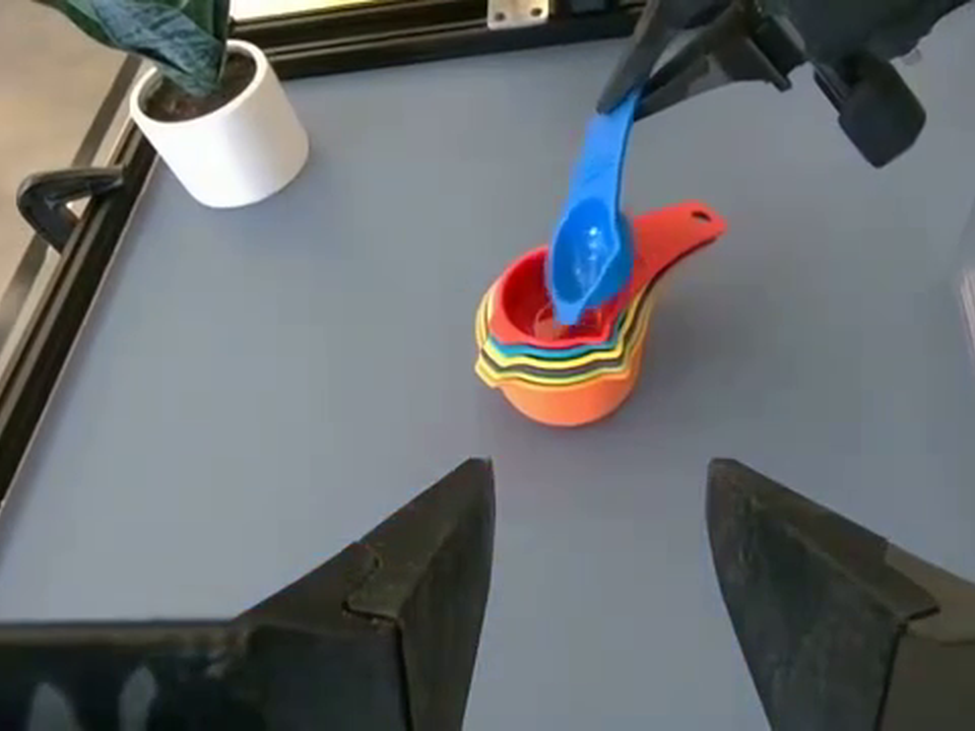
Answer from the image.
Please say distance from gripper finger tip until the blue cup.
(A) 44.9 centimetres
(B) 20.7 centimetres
B

